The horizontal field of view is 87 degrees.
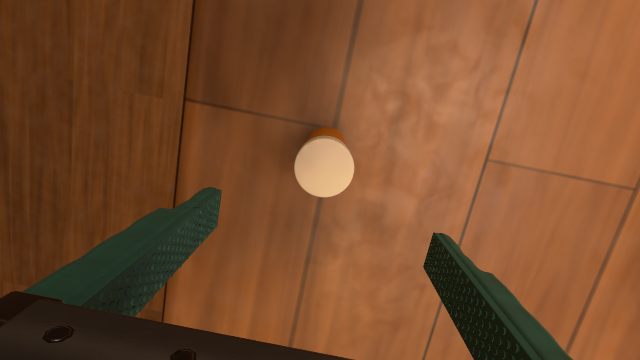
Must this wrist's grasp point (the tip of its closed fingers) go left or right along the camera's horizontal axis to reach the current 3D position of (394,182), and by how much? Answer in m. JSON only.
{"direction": "right", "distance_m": 0.061}

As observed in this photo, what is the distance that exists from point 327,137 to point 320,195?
33 millimetres

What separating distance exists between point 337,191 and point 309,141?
1.27 inches

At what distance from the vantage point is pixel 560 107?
0.272 m

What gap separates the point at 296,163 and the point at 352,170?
31 millimetres

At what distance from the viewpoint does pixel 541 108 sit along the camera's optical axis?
10.74 inches

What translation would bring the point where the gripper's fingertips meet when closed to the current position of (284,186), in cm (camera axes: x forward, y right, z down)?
(8.8, -3.4, -2.4)

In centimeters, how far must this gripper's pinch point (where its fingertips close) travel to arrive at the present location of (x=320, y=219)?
9.4

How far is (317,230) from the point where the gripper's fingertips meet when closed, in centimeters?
9.8

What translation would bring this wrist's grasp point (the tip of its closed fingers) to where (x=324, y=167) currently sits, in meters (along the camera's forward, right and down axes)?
(-0.018, 0.000, -0.037)

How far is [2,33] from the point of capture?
1.021 meters

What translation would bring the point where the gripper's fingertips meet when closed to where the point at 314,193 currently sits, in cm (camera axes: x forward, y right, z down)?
(-1.4, -0.6, -2.2)

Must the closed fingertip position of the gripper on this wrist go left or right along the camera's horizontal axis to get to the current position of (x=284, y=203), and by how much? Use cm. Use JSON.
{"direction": "left", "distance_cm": 3.4}

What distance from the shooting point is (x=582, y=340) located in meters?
0.319

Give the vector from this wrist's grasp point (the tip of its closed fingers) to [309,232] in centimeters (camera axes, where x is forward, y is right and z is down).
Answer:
(9.7, -1.2, 1.7)

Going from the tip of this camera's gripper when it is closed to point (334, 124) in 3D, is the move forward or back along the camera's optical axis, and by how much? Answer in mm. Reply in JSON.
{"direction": "forward", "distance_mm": 75}

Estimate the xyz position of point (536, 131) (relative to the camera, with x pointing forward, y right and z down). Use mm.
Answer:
(277, 177, -40)

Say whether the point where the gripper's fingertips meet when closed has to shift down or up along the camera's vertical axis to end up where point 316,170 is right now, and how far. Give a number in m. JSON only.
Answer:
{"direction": "up", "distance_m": 0.035}

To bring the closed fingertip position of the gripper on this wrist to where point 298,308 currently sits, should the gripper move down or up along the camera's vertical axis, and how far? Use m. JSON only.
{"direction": "down", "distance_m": 0.092}

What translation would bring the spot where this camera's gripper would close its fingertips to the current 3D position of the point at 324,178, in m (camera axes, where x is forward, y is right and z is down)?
(-0.016, 0.000, -0.031)
